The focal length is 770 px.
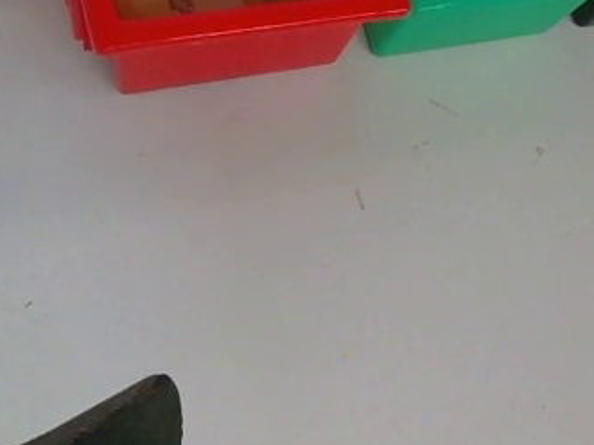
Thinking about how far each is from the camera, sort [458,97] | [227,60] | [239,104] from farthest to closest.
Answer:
1. [458,97]
2. [239,104]
3. [227,60]

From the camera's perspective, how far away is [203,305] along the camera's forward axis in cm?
35.1

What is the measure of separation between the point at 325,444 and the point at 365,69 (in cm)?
18.3

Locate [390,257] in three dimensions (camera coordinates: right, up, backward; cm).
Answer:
(4.6, -1.7, -37.4)

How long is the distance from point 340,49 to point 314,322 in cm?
12.6

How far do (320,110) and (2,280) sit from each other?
0.522ft

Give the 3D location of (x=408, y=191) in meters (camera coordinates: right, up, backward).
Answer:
(0.056, 0.015, -0.382)

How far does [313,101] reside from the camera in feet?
1.247

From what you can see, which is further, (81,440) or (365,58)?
(365,58)

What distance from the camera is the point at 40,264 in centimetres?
34.1

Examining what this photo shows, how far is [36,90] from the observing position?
1.162 ft

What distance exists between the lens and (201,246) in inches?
14.01

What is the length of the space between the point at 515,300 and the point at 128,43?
0.220m

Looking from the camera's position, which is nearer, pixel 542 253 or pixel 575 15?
pixel 542 253

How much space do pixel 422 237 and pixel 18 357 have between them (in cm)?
18.8

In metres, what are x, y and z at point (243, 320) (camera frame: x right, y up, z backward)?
(-0.023, -0.045, -0.353)

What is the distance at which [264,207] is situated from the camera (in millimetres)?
365

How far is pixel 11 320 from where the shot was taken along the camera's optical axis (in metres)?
0.334

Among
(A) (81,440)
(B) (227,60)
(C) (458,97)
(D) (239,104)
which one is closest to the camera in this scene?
(A) (81,440)

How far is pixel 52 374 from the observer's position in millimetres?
333

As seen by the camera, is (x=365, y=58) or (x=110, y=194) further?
(x=365, y=58)

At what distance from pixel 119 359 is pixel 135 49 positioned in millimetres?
131

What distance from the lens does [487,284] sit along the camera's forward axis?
0.382m
